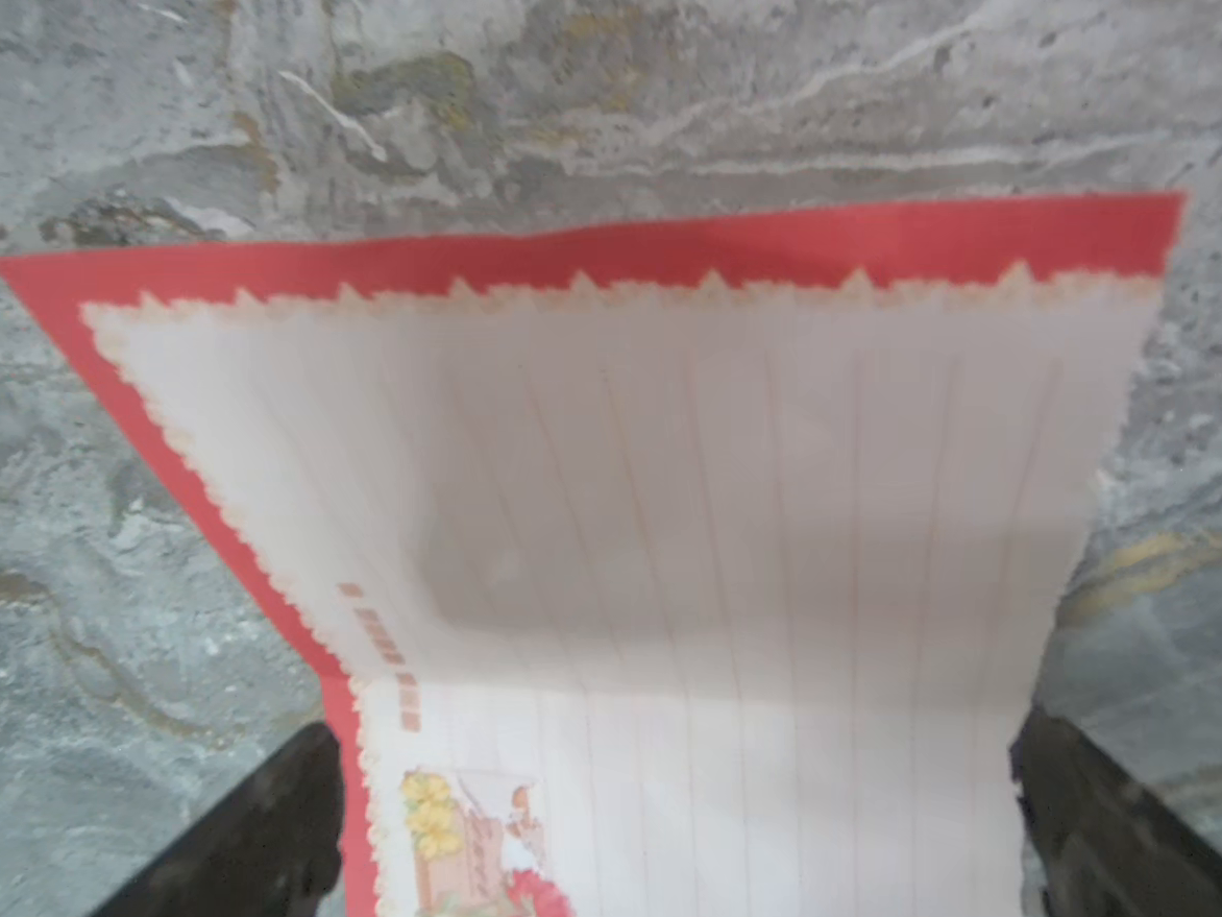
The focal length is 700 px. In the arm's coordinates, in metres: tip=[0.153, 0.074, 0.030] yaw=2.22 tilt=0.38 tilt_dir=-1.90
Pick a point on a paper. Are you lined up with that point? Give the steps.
Paper: at (616, 767)
Spot straight below the gripper: (727, 664)
Offset right in the image ≈ -0.020 m
Offset up in the image ≈ -0.021 m
Image right, in the arm's axes = (cos(yaw), sin(yaw)) = (cos(2.22), sin(2.22)) = (-0.605, 0.797)
Image up, in the arm's axes = (-sin(yaw), cos(yaw)) = (-0.797, -0.605)
Move = offset right * image right + offset up * image up = -0.020 * (-0.605, 0.797) + (-0.021) * (-0.797, -0.605) = (0.029, -0.003) m
Target = tip + move = (0.153, 0.074) + (0.029, -0.003) = (0.182, 0.071) m
Distance to move = sqrt(0.029^2 + (-0.003)^2) = 0.029 m
Lined up (within 0.02 m)? 0.029 >= 0.02, so no
